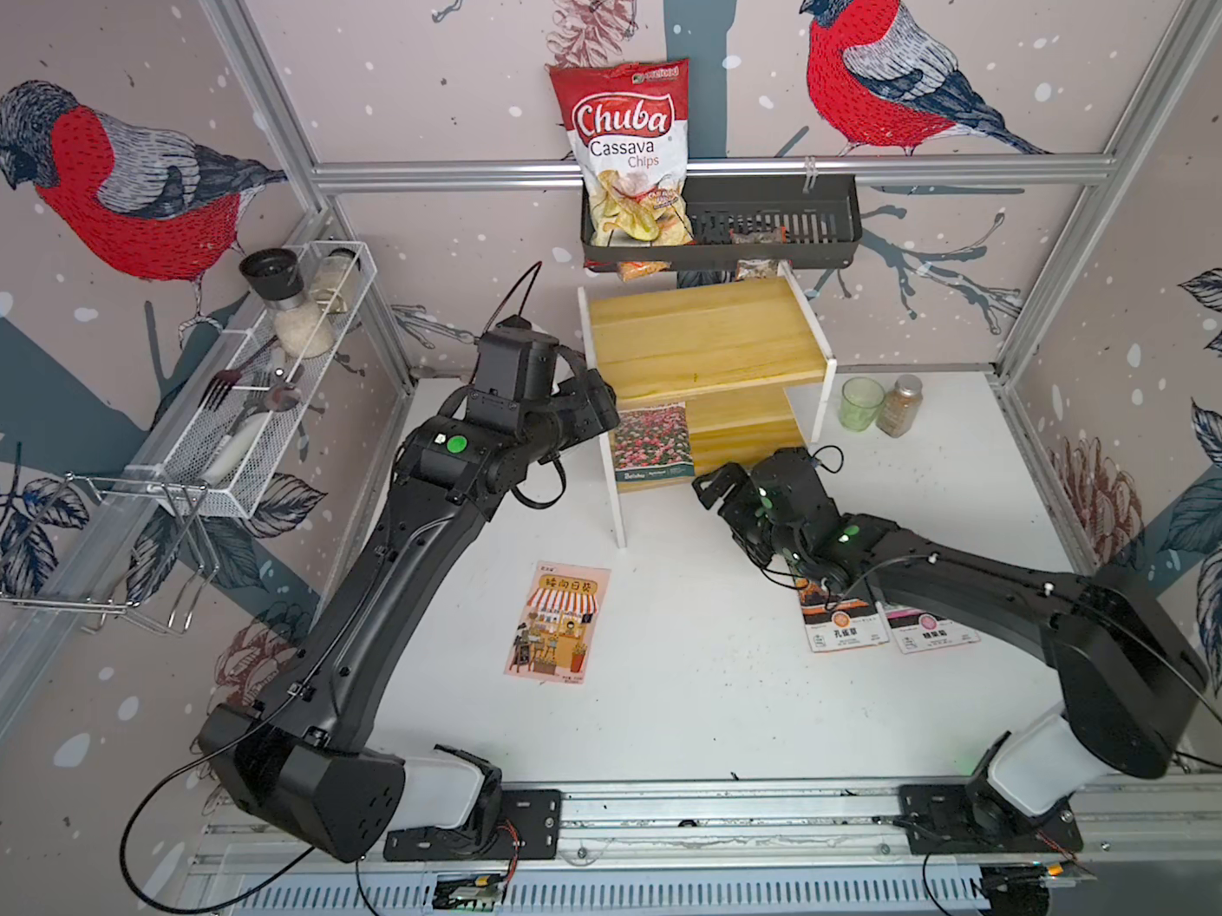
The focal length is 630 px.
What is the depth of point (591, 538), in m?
0.992
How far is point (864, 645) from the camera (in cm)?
88.7
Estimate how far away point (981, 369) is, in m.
1.265
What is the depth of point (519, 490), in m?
0.600
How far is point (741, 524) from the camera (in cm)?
76.8
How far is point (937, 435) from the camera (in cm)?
113.5
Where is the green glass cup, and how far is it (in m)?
(861, 396), 1.139 m
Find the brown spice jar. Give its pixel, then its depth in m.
(899, 408), 1.073 m
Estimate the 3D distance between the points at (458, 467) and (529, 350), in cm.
11.7
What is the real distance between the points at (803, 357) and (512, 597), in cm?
55.3
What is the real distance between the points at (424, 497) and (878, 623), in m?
0.691
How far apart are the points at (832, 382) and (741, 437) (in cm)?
20.0
